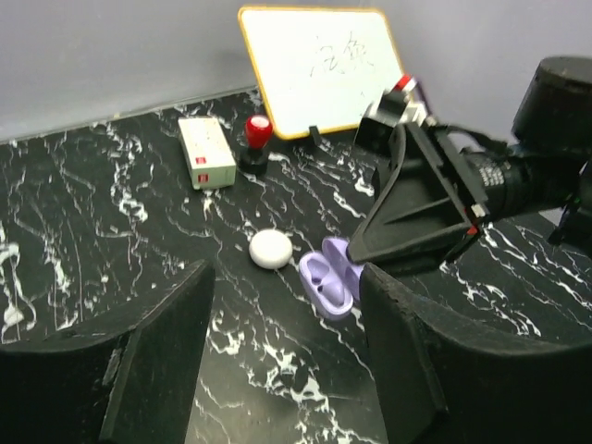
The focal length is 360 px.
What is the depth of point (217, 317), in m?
0.36
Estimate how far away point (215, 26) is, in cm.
57.7
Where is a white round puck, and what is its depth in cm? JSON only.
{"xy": [270, 247], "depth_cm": 40.9}
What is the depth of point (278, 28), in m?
0.56
